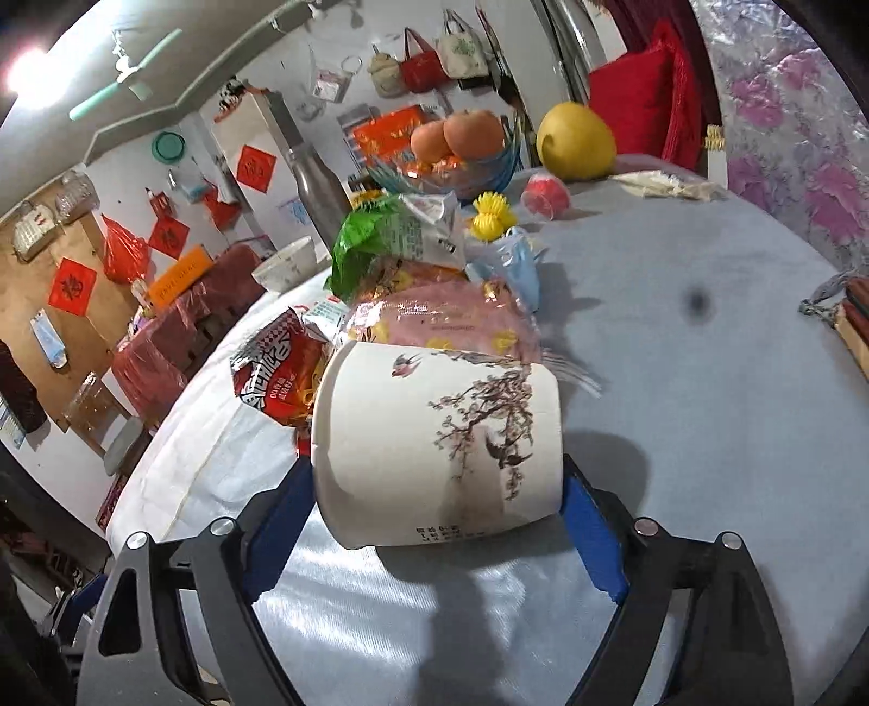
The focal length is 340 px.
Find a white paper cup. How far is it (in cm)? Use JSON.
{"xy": [429, 447], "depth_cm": 10.1}
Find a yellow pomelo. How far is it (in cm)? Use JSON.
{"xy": [574, 143], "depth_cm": 36.8}
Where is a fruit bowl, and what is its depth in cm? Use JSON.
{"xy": [400, 175], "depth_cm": 46.7}
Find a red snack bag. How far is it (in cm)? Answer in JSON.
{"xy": [278, 366], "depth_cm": 17.3}
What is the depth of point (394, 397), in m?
0.108
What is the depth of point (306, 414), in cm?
16.6
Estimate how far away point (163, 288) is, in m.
1.174
